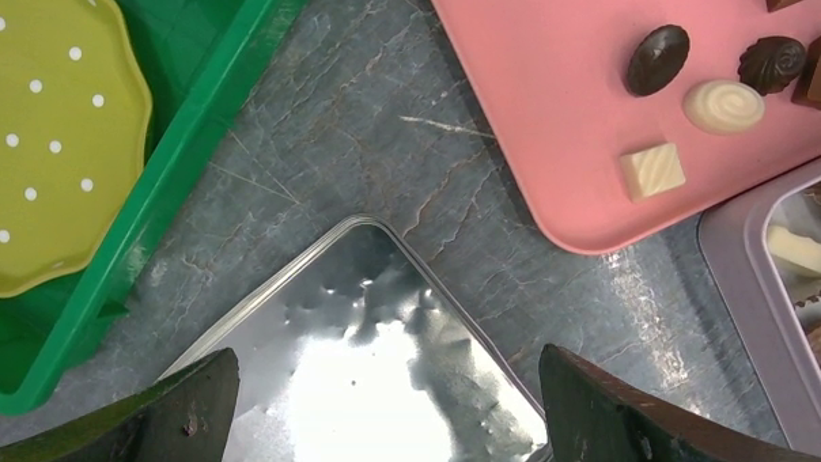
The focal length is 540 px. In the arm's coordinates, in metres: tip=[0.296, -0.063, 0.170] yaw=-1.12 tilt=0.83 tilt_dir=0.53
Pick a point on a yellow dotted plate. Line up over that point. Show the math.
Yellow dotted plate: at (49, 90)
Spot straight below the gripper: (417, 310)
Offset right in the picture: about -0.207 m
Offset up in the picture: about 0.128 m
Picture right, in the arm's axes = (cos(yaw), sin(yaw)) = (cos(-1.12), sin(-1.12)) = (0.436, -0.900)
Picture up, in the arm's axes = (-sin(yaw), cos(yaw)) = (0.900, 0.436)
Move = offset right * picture right + offset up * picture up = -0.207 * (0.436, -0.900) + 0.128 * (0.900, 0.436) = (0.025, 0.242) m
Goal = tip + move = (0.296, -0.063) + (0.025, 0.242) = (0.321, 0.179) m
Distance to move = sqrt(0.025^2 + 0.242^2) = 0.243 m
Lined up to begin with (within 0.02 m)? 0.243 >= 0.02, so no
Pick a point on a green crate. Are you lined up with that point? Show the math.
Green crate: at (205, 31)
Spot straight below the gripper: (417, 310)
Offset right in the picture: about -0.118 m
Offset up in the picture: about 0.159 m
Picture right, in the arm's axes = (cos(yaw), sin(yaw)) = (cos(-1.12), sin(-1.12)) = (0.436, -0.900)
Picture up, in the arm's axes = (-sin(yaw), cos(yaw)) = (0.900, 0.436)
Move = offset right * picture right + offset up * picture up = -0.118 * (0.436, -0.900) + 0.159 * (0.900, 0.436) = (0.092, 0.176) m
Goal = tip + move = (0.296, -0.063) + (0.092, 0.176) = (0.388, 0.113) m
Distance to move = sqrt(0.092^2 + 0.176^2) = 0.199 m
Lined up (within 0.02 m)? 0.199 >= 0.02, so no
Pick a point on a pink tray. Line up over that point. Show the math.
Pink tray: at (544, 38)
Spot straight below the gripper: (417, 310)
Offset right in the picture: about 0.069 m
Offset up in the picture: about 0.148 m
Picture right, in the arm's axes = (cos(yaw), sin(yaw)) = (cos(-1.12), sin(-1.12)) = (0.436, -0.900)
Picture up, in the arm's axes = (-sin(yaw), cos(yaw)) = (0.900, 0.436)
Move = offset right * picture right + offset up * picture up = 0.069 * (0.436, -0.900) + 0.148 * (0.900, 0.436) = (0.163, 0.002) m
Goal = tip + move = (0.296, -0.063) + (0.163, 0.002) = (0.459, -0.061) m
Distance to move = sqrt(0.163^2 + 0.002^2) = 0.163 m
Lined up to begin with (within 0.02 m)? 0.163 >= 0.02, so no
